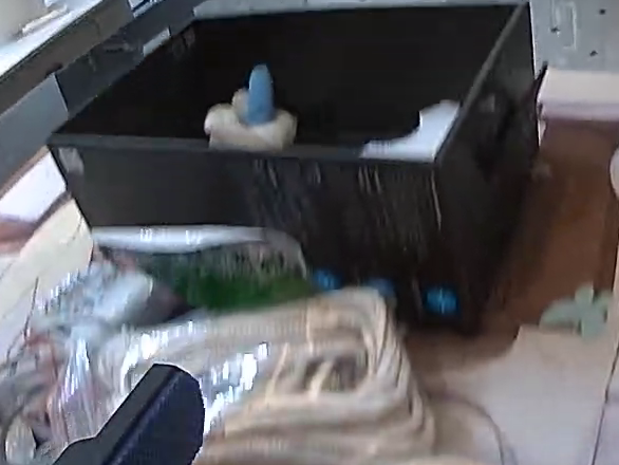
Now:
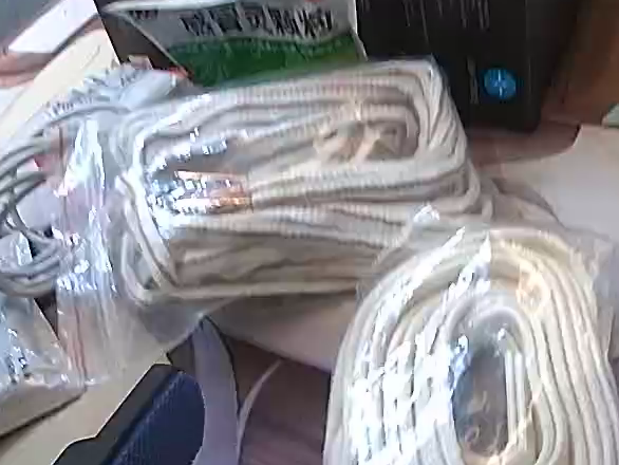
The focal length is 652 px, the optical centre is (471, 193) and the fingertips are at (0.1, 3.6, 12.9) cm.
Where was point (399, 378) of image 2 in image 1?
out of view
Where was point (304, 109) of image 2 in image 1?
[265, 344]
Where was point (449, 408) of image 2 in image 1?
out of view
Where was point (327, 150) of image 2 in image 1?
[287, 383]
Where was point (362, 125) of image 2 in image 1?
[316, 359]
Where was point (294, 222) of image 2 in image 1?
[262, 452]
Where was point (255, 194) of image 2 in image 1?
[227, 427]
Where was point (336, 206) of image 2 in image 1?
[297, 436]
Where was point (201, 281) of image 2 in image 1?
out of view
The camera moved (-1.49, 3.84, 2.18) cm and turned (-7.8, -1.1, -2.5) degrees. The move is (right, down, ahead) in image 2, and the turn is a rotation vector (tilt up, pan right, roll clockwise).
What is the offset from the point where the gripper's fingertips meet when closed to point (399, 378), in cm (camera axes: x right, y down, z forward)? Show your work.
Same point in image 1: out of view, so can't triangulate
Depth by eye ~ 12.5 cm
Right of the camera ~ -1.4 cm
Down from the camera ~ 3.7 cm
Offset = (right, down, depth) - fingertips = (-1.4, 3.7, 12.5) - (0.1, 3.6, 12.9) = (-1.5, 0.1, -0.4) cm
Would the fingertips close on that exact spot? yes
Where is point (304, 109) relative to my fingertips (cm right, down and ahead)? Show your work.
Same point in image 1: (265, 344)
Lens distortion: too large to triangulate
Depth by eye ~ 16.2 cm
Right of the camera ~ -4.3 cm
Down from the camera ~ -2.1 cm
Offset = (right, down, depth) - fingertips = (-4.3, -2.1, 16.2) - (0.1, 3.6, 12.9) = (-4.4, -5.7, 3.3) cm
Would the fingertips close on that exact spot? no
